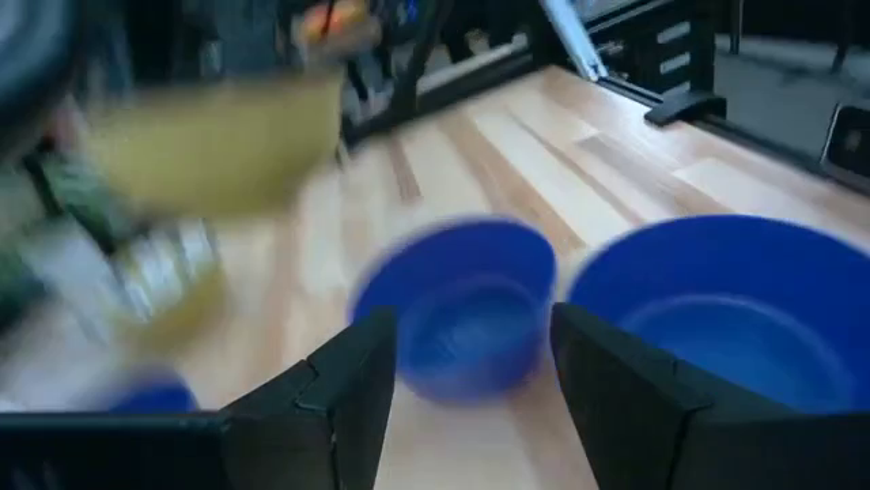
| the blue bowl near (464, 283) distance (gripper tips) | 19.8 cm |
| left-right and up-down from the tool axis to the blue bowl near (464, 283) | 0.7 cm right, 7.2 cm down |
